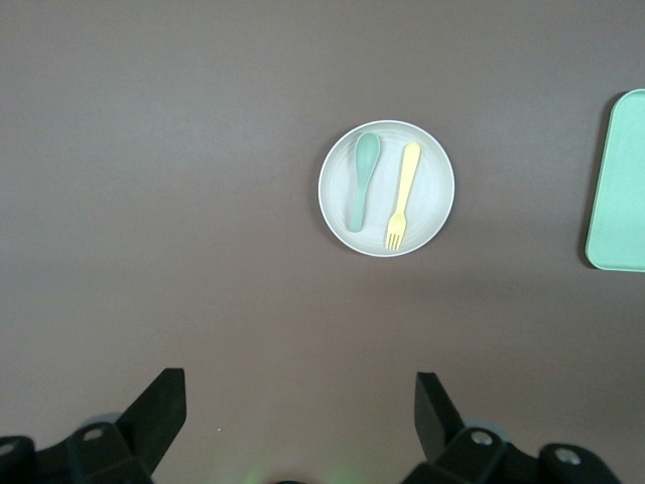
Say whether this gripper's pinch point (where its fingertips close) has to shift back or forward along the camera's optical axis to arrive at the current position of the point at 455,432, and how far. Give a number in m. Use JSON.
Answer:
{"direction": "back", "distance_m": 0.051}

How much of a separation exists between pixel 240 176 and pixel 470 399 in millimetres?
525

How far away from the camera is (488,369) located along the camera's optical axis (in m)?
0.644

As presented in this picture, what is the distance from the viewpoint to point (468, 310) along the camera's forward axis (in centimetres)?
62.8

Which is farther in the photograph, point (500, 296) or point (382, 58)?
point (500, 296)

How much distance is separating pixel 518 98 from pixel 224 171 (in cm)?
45.0

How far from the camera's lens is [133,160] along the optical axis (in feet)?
1.952

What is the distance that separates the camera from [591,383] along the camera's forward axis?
64.5cm

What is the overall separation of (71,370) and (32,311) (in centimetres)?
11.8

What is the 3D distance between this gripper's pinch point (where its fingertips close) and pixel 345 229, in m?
0.449

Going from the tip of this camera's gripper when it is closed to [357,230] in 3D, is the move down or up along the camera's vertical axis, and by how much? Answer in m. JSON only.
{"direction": "up", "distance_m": 0.087}

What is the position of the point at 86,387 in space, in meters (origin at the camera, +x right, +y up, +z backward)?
(-0.413, -0.244, -0.667)

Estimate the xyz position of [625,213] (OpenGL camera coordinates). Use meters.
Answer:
(0.454, 0.050, -0.587)

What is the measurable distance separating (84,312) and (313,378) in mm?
397

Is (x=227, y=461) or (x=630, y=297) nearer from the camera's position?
(x=630, y=297)

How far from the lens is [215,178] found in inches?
23.55

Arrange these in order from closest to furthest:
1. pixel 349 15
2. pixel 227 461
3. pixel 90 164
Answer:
pixel 349 15 < pixel 90 164 < pixel 227 461

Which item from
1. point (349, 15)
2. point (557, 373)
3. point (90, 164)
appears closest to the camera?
point (349, 15)

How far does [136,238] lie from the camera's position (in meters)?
0.617

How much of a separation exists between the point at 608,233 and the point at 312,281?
0.461 meters

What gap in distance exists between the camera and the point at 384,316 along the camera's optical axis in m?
0.633

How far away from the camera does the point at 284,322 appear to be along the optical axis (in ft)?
2.093

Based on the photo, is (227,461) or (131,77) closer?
(131,77)

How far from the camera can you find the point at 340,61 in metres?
0.564

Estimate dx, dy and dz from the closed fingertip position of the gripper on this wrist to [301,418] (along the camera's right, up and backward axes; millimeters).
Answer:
(-31, -234, -505)

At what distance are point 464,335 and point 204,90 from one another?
55.6cm

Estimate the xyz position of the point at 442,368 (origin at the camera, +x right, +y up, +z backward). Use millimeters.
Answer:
(195, -203, -646)
